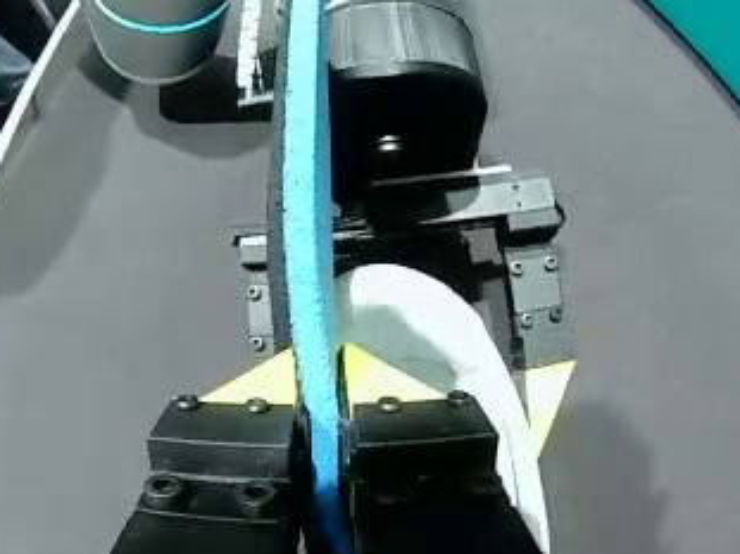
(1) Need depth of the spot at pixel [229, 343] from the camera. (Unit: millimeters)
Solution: 261 millimeters
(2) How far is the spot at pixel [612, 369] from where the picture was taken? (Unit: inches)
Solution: 8.5 inches
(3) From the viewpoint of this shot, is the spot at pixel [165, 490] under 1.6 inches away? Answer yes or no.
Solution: no
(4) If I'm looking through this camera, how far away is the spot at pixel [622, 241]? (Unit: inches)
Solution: 9.6 inches
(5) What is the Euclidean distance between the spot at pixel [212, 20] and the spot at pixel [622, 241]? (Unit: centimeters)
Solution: 27.5 centimeters
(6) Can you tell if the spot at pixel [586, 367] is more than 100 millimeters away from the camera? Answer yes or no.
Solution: yes
